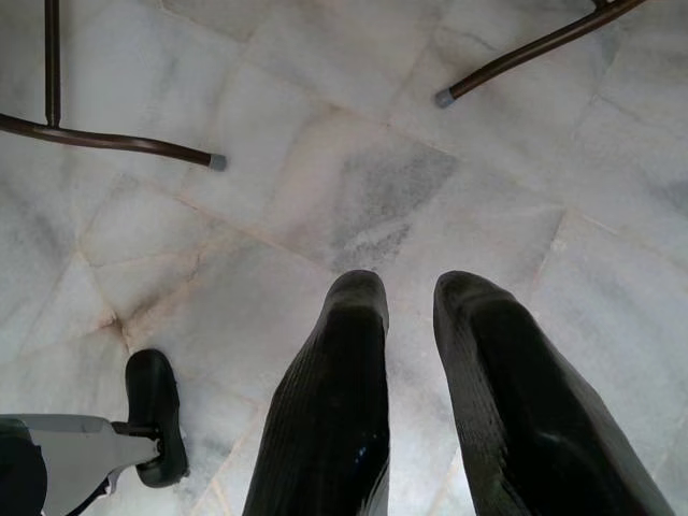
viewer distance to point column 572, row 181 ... 27.1 inches
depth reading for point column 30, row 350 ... 27.1 inches
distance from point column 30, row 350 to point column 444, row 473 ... 26.2 inches
